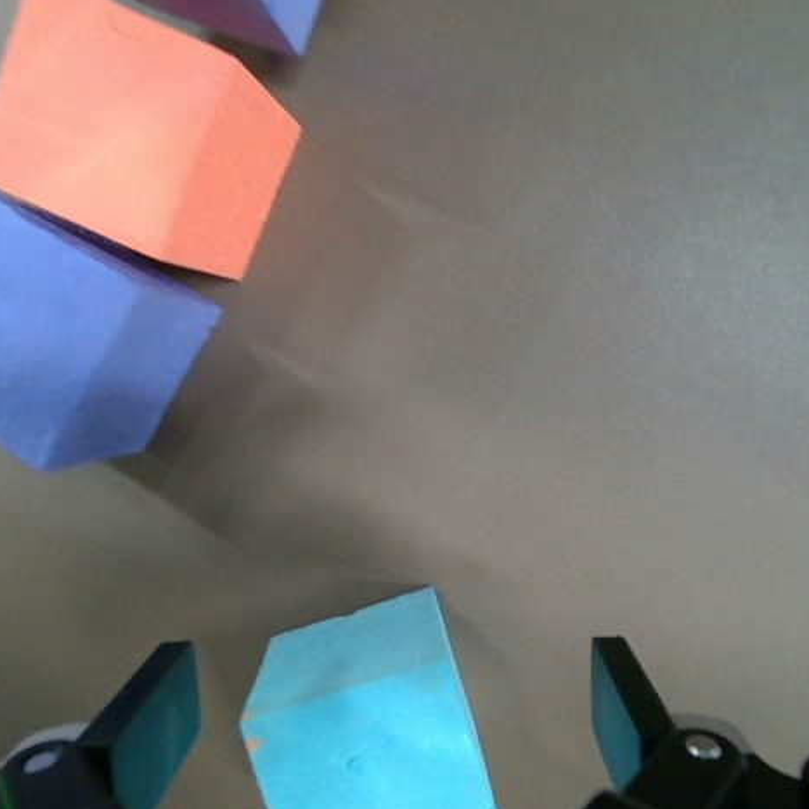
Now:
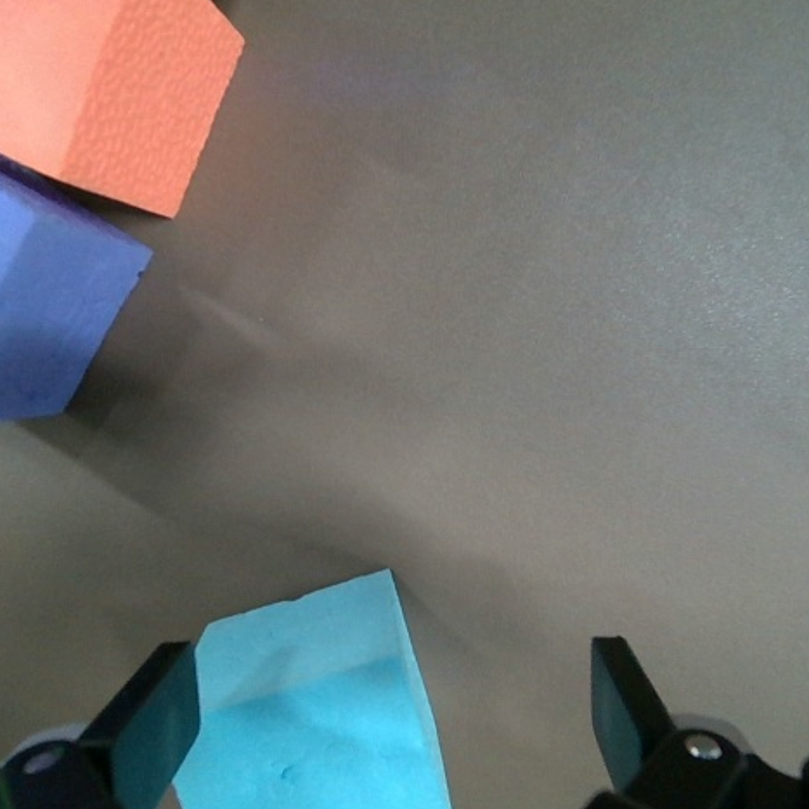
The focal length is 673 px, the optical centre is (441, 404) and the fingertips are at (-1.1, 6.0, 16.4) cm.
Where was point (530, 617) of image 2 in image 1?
[560, 629]
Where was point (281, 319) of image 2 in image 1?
[334, 366]
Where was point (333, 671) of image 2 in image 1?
[386, 677]
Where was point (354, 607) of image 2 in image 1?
[402, 620]
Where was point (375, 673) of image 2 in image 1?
[422, 679]
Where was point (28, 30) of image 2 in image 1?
[137, 140]
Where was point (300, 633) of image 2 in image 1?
[356, 643]
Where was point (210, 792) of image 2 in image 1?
[285, 780]
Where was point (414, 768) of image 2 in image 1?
[461, 761]
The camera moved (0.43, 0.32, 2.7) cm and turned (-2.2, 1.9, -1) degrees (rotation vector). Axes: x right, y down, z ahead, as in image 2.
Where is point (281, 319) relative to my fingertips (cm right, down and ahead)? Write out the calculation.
Match in image 1: (334, 366)
Lens distortion: small
Without the rotation = (334, 366) rotated by (2.2, -1.9, 1) degrees = (312, 338)
Shift in x = 312 - 281 = 31 px
Pixels from centre = 312 - 441 = -129 px
Depth = (focal length * move right - pixels from centre * move ahead) / shift = (673 * 0.43 - (-129) * 2.7) / 31 = (289.39 - (-348.3)) / 31 = 637.69 / 31 = 20.6 cm
Right of the camera = (x - centre x) * depth / focal length = (281 - 441) * 20.6 / 673 = -4.9 cm
Down from the camera = (y - centre y) * depth / focal length = (319 - 404) * 20.6 / 673 = -2.6 cm
Offset = (right, down, depth) - fingertips = (-4.9, -2.6, 20.6) - (-1.1, 6.0, 16.4) = (-3.8, -8.6, 4.2) cm
If I closed now, would that point be between the fingertips? no
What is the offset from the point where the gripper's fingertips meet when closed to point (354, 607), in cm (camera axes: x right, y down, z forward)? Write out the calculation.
Match in image 1: (402, 620)
Lens distortion: small
Without the rotation = (402, 620) rotated by (2.2, -1.9, 1) degrees = (377, 591)
Shift in x = 377 - 354 = 23 px
Pixels from centre = 377 - 441 = -64 px
Depth = (focal length * move right - pixels from centre * move ahead) / shift = (673 * 0.43 - (-64) * 2.7) / 23 = (289.39 - (-172.8)) / 23 = 462.19 / 23 = 20.1 cm
Right of the camera = (x - centre x) * depth / focal length = (354 - 441) * 20.1 / 673 = -2.6 cm
Down from the camera = (y - centre y) * depth / focal length = (607 - 404) * 20.1 / 673 = 6.1 cm
Offset = (right, down, depth) - fingertips = (-2.6, 6.1, 20.1) - (-1.1, 6.0, 16.4) = (-1.5, 0.1, 3.7) cm
If I closed now, would that point be between the fingertips? no
